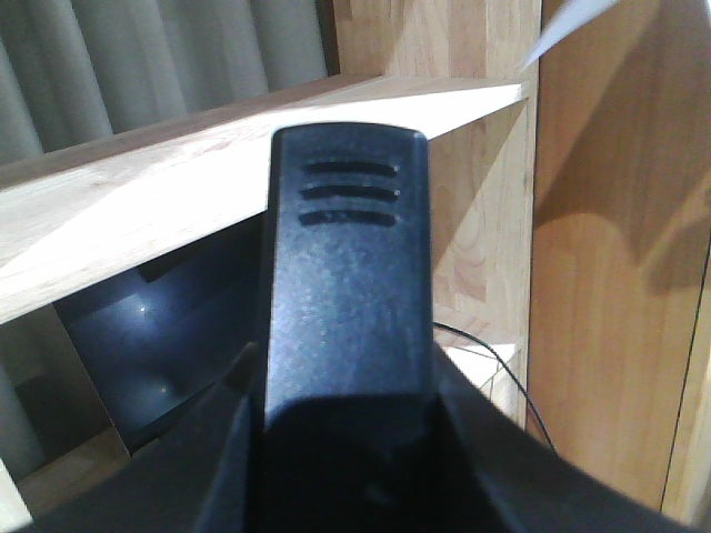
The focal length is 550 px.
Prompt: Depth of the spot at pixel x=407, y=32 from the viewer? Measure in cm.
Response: 67.4 cm.

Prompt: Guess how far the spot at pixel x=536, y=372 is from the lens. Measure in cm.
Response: 84.2 cm.

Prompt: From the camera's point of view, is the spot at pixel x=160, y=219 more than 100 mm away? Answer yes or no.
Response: Yes.

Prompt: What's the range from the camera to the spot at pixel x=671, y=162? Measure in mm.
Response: 632 mm.

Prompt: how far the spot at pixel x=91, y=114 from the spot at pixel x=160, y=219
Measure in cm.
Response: 33.5 cm.

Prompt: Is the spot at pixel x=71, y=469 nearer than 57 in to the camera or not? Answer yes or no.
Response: Yes.

